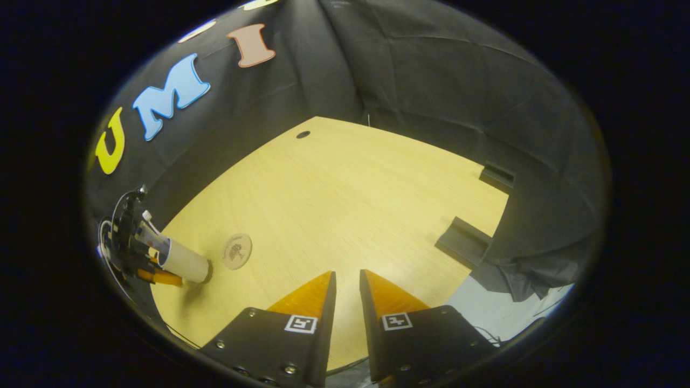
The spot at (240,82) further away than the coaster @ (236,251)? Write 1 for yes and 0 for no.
1
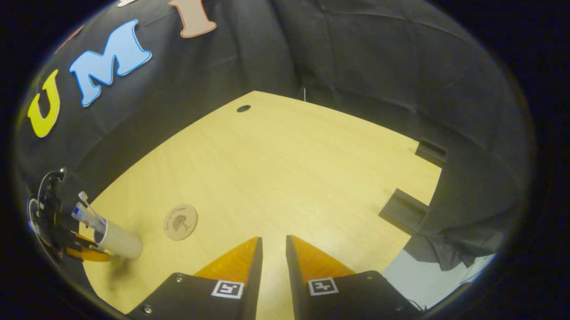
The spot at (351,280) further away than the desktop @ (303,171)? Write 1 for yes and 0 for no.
0
